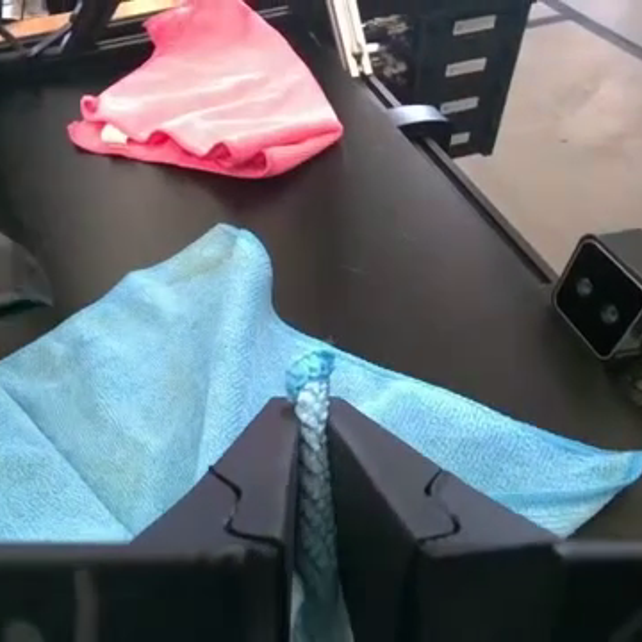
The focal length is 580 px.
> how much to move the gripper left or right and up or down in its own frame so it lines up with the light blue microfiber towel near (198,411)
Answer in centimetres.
left 3.7, then down 7.2
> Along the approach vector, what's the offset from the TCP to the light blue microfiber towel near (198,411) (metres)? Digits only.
0.140
